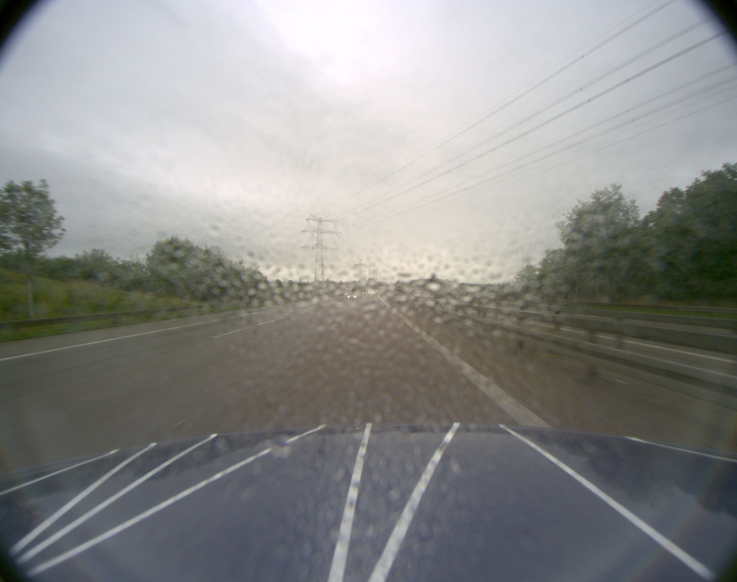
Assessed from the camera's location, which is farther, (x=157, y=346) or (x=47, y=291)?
(x=47, y=291)

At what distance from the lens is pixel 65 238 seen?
14.2m

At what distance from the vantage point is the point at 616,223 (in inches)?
1182

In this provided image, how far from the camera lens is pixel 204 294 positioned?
35212mm

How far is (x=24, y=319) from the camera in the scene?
42.3ft

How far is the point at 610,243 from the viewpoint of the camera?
100 feet

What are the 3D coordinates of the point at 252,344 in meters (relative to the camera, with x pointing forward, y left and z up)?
(8.65, 3.94, -1.70)

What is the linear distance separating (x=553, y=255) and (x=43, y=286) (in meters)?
55.5

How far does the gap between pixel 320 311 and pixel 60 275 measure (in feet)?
77.0

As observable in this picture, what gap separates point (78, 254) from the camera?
82.0 feet

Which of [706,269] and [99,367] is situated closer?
[99,367]

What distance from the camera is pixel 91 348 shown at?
8.80 m

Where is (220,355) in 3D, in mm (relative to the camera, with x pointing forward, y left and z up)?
(7220, 4159, -1714)

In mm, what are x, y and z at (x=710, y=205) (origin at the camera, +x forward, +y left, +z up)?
(20169, -26536, 6885)

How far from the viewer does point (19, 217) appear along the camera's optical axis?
40.2ft

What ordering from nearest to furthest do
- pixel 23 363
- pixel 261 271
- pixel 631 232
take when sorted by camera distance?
pixel 23 363, pixel 631 232, pixel 261 271

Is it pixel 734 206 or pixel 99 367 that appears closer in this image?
pixel 99 367

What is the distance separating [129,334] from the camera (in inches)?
476

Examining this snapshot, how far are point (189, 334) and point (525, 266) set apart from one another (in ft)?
173

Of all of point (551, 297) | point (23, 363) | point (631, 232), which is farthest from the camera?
point (551, 297)

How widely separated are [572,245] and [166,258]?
51676 mm

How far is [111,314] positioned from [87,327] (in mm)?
3217

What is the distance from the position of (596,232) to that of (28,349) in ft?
151
